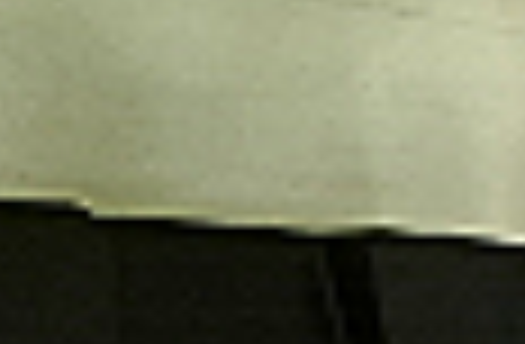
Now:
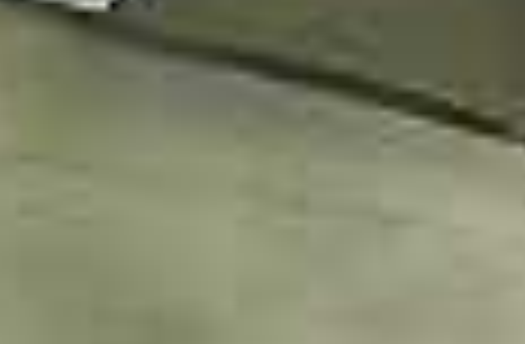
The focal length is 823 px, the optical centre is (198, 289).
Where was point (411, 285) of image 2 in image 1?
[370, 63]
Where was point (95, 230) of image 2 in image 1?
[63, 5]
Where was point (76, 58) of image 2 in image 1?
out of view
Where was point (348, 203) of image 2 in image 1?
out of view
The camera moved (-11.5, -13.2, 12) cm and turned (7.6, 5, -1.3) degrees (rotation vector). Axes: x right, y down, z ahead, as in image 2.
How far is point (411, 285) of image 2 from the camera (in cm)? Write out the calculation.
Same point in image 1: (370, 63)
Lens distortion: small
Corrected for the turn = (370, 63) rotated by (-7.6, -5, 1.3) degrees = (296, 182)
Shift in x = 296 - 411 = -115 px
Pixels from centre = 296 - 198 = 98 px
Depth = (focal length * move right - pixels from centre * move ahead) / shift = (823 * (-11.5) - 98 * 12) / (-115) = (-9464.5 - 1176) / (-115) = -10640.5 / (-115) = 92.5 cm
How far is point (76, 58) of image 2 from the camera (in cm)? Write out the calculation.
Same point in image 1: out of view, so can't triangulate
Depth: about 79.2 cm
